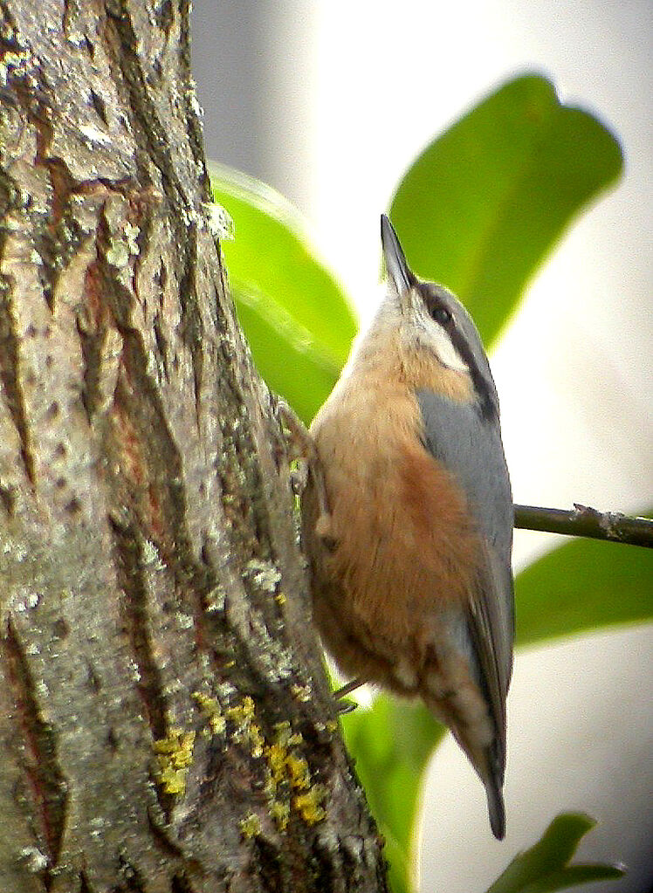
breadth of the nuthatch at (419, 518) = 4.4 cm
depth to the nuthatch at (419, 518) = 28.8 cm
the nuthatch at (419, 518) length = 13.3 cm
